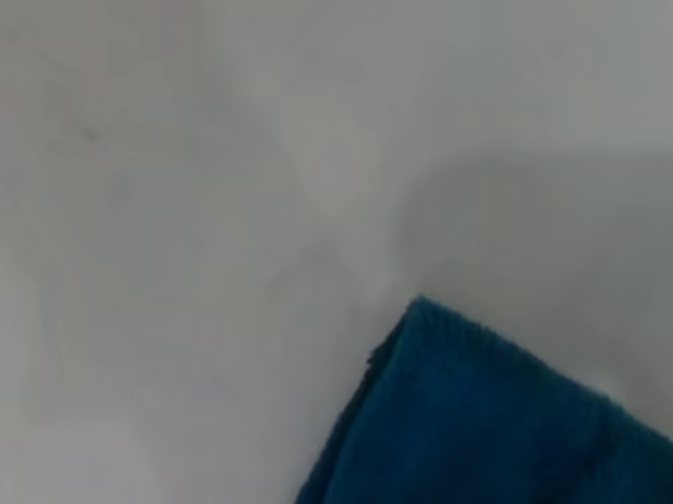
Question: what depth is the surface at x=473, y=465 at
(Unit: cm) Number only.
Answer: 19.2

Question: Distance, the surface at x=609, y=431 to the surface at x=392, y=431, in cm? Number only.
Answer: 4.7

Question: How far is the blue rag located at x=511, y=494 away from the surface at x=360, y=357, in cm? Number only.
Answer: 4.2

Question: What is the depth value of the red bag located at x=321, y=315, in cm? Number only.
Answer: not visible

